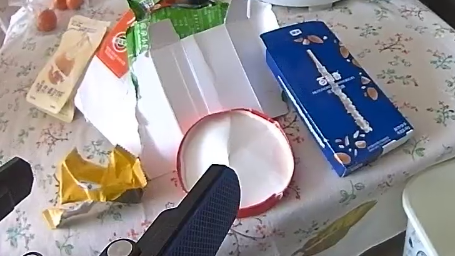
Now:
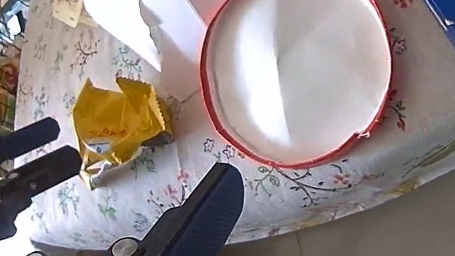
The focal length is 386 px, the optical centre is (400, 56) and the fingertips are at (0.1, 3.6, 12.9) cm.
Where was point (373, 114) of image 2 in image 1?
[283, 188]
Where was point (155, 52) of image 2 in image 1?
[138, 143]
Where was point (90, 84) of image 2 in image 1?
[75, 153]
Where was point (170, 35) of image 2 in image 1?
[151, 134]
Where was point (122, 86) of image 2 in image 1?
[116, 153]
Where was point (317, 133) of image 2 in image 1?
[249, 196]
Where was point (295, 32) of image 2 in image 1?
[239, 143]
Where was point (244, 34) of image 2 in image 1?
[207, 140]
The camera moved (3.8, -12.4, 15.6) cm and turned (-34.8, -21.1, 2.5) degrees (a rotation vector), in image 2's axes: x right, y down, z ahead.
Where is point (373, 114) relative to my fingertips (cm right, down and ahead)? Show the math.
Same point in image 1: (283, 188)
Lens distortion: too large to triangulate
Estimated depth: about 20.1 cm
Right of the camera = (x - centre x) * depth / focal length = (373 - 400) * 20.1 / 386 = -1.4 cm
Down from the camera = (y - centre y) * depth / focal length = (114 - 56) * 20.1 / 386 = 3.0 cm
Offset = (right, down, depth) - fingertips = (-1.4, 3.0, 20.1) - (0.1, 3.6, 12.9) = (-1.5, -0.6, 7.2) cm
Is that point where the fingertips would close? no
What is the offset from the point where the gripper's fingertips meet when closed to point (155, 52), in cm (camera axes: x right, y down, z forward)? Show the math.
Same point in image 1: (138, 143)
Lens distortion: too large to triangulate
Estimated depth: about 24.4 cm
Right of the camera: about -18.2 cm
Down from the camera: about -0.3 cm
Offset = (right, down, depth) - fingertips = (-18.2, -0.3, 24.4) - (0.1, 3.6, 12.9) = (-18.3, -3.9, 11.5) cm
Is that point where the fingertips would close? no
